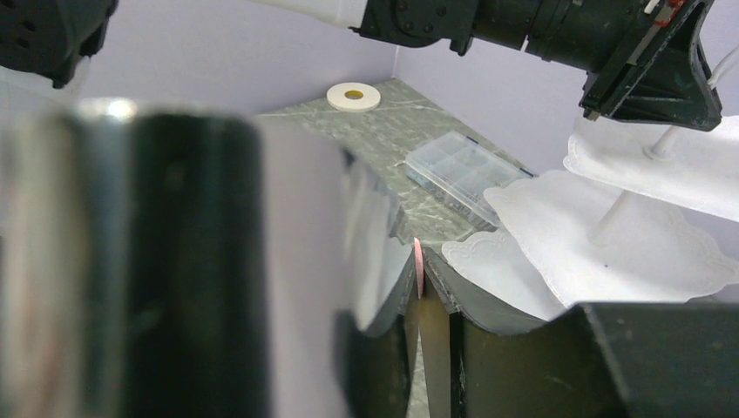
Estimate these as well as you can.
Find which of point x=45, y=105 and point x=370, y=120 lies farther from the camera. point x=370, y=120
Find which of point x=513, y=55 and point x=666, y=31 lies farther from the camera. point x=513, y=55
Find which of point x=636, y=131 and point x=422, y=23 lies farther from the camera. point x=636, y=131
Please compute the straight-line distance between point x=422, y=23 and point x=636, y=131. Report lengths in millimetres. 232 mm
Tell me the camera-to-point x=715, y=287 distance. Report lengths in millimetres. 373 mm
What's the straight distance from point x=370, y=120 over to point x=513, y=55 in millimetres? 301 mm
